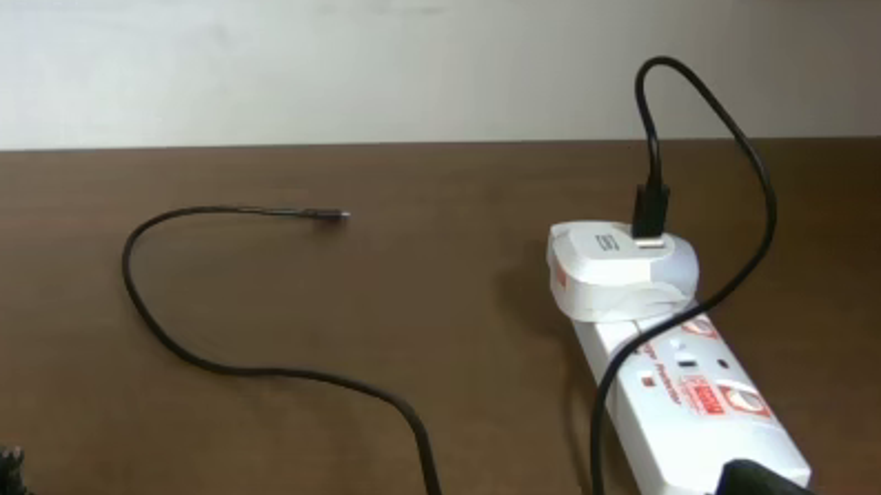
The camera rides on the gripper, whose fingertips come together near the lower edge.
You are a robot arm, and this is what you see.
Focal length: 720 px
Measured only along the gripper's pointing direction, how far away from the fingertips is the white adapter at (693, 416)? A rough figure will do. -> About 17 cm.
Left or right of the gripper: the white adapter at (693, 416)? -> Right.
